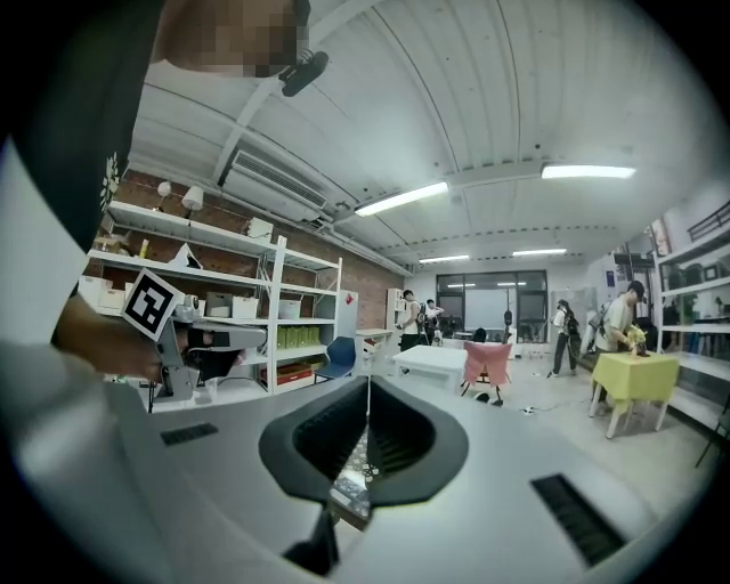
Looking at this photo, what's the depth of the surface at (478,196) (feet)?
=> About 6.7 ft.
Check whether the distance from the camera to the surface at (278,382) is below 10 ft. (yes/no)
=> yes
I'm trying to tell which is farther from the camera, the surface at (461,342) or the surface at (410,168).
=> the surface at (461,342)
